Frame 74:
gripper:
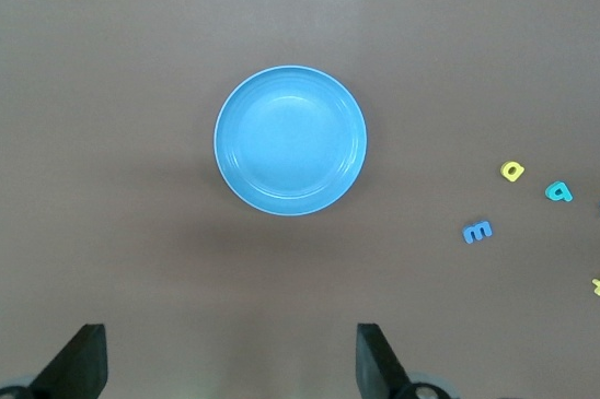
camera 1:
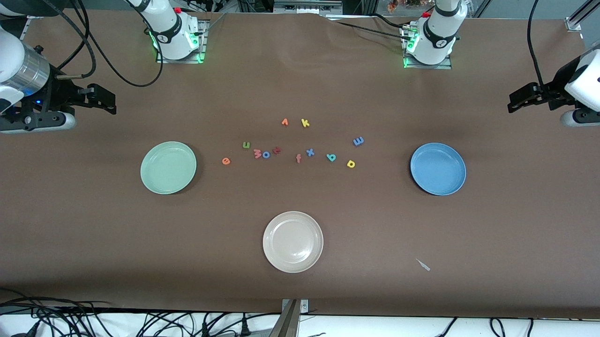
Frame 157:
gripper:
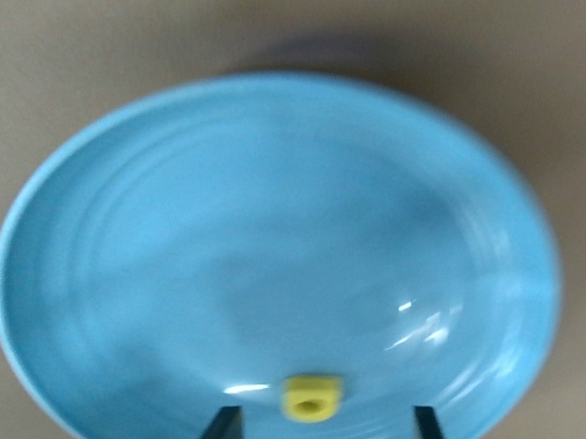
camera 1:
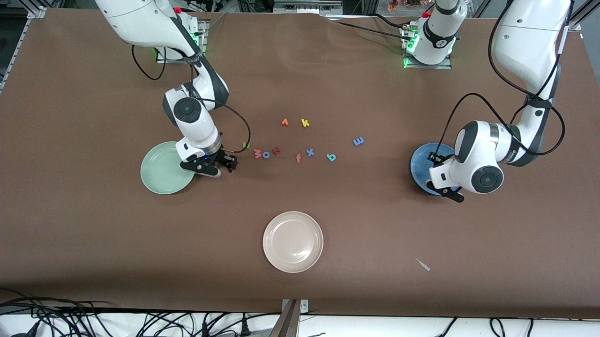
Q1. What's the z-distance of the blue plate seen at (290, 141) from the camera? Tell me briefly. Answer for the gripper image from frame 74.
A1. The range from the camera to the blue plate seen at (290, 141) is 568 millimeters.

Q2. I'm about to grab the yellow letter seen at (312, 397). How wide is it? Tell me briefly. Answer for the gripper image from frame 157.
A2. Edge to edge, the yellow letter seen at (312, 397) spans 28 millimeters.

